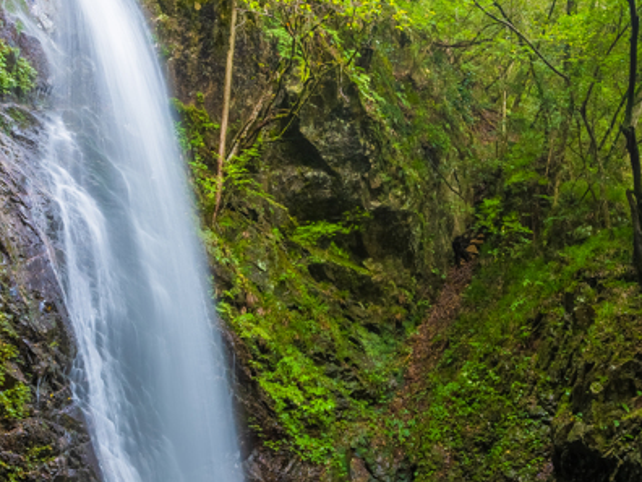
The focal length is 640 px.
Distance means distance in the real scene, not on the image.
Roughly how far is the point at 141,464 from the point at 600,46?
8883 mm

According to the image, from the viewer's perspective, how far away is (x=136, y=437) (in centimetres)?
657

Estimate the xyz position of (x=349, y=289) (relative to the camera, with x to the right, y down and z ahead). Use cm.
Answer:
(53, 90, 1087)

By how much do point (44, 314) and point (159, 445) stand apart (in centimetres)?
182

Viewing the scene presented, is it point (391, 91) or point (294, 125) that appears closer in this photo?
point (294, 125)

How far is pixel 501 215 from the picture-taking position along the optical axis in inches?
510

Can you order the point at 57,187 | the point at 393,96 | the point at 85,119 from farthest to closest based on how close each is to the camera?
1. the point at 393,96
2. the point at 85,119
3. the point at 57,187

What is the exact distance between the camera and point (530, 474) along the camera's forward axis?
772 cm

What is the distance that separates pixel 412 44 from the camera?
578 inches

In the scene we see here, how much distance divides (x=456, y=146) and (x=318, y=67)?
4.42m

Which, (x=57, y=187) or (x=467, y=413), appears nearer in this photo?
(x=57, y=187)

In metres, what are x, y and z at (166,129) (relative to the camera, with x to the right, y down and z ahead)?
(-2.23, -1.53, 10.04)

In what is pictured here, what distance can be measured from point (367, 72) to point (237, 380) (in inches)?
267

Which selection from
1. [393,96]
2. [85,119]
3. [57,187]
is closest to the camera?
[57,187]

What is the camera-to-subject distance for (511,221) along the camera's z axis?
1234cm

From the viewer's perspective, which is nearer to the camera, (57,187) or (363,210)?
(57,187)

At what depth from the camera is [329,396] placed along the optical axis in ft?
29.6

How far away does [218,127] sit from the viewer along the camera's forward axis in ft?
35.1

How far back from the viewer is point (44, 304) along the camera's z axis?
6.36 m

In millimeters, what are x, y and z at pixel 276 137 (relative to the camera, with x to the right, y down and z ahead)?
(-673, -1580, 10994)

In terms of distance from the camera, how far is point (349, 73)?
11448 millimetres

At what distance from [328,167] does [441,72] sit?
559cm

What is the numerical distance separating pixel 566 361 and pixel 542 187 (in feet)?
15.5
